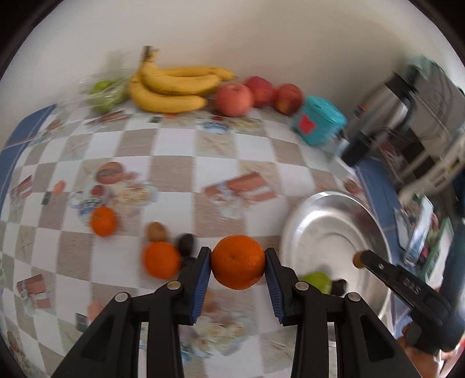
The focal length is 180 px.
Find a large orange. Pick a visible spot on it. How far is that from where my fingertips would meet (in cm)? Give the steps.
Where the fingertips would meet: pixel (235, 251), depth ≈ 13.1 cm
Large orange: pixel (237, 262), depth ≈ 10.5 cm
Forward = object depth − fingertip depth = 10.5 − 13.1 = -2.6 cm
Right of the fingertips ≈ 0.2 cm
Down from the fingertips ≈ 0.0 cm
Distance = √(forward² + right² + down²) = √((-2.6)² + 0.2² + 0.0²) = 2.6 cm
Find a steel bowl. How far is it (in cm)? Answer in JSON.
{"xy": [334, 229], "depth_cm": 26.1}
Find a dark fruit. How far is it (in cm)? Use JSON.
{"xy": [186, 243], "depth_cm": 18.3}
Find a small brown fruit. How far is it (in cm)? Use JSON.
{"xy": [157, 231], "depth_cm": 18.1}
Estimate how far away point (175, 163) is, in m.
0.25
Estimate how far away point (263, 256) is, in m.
0.11
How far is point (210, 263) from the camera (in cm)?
11.4
